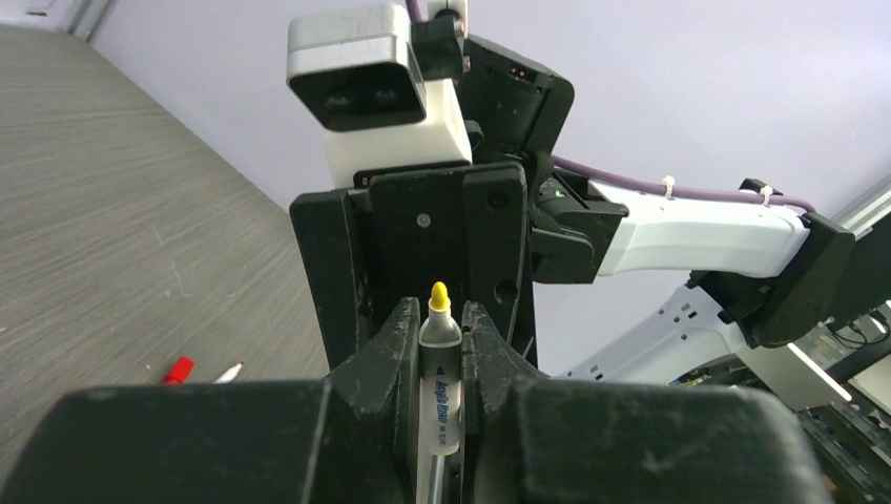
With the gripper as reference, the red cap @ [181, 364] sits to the left.
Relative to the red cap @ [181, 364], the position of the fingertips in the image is higher.
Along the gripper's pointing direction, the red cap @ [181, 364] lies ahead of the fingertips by 84 mm.
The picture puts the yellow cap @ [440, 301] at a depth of 118 mm.
